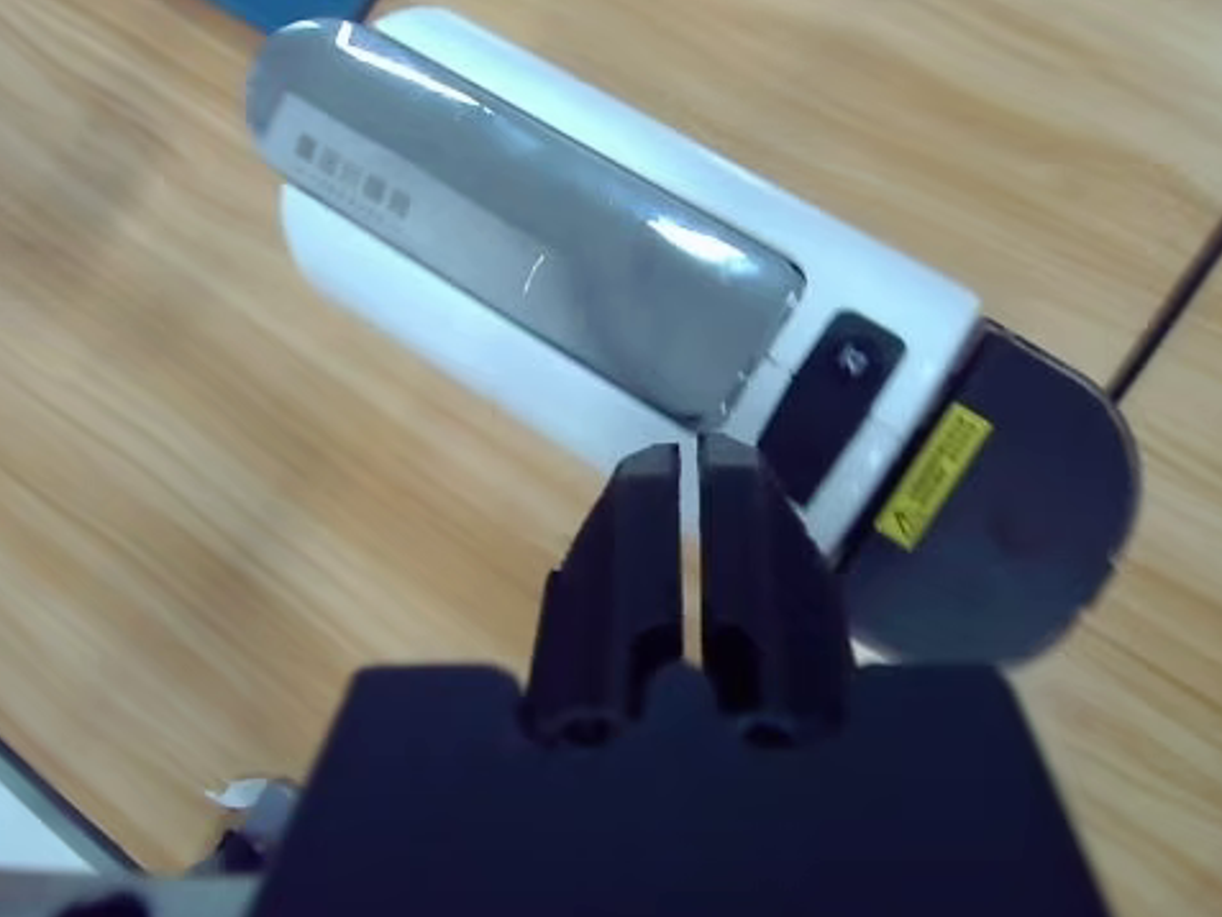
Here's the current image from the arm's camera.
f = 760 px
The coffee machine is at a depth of 201 mm.
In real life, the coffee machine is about 284 mm long.
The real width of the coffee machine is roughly 91 mm.
